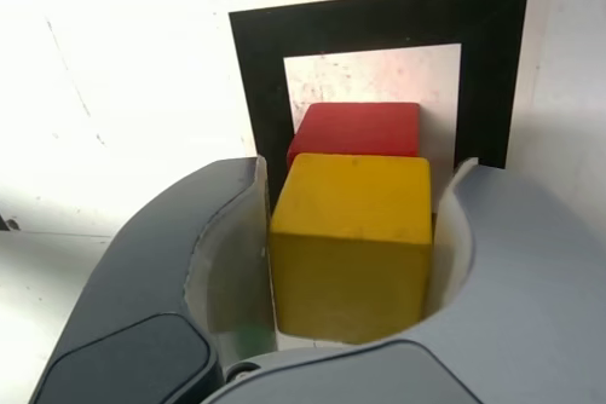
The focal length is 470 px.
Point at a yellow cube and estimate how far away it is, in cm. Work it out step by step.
Location: (352, 217)
Edge pixels: (270, 246), (430, 251)
Span in pixels = √((430 - 270)² + (251 - 246)²) = 160 px
Physical span ≈ 3.9 cm
Distance = focal length × physical span / span in pixels = 470 × 3.9 / 160 = 11.5 cm
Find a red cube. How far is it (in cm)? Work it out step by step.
Location: (333, 127)
Edge pixels: (295, 135), (417, 126)
Span in pixels = √((417 - 295)² + (135 - 126)²) = 122 px
Physical span ≈ 4.1 cm
Distance = focal length × physical span / span in pixels = 470 × 4.1 / 122 = 15.8 cm
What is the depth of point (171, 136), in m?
0.21
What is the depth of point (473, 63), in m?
0.16
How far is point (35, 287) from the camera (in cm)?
31.6
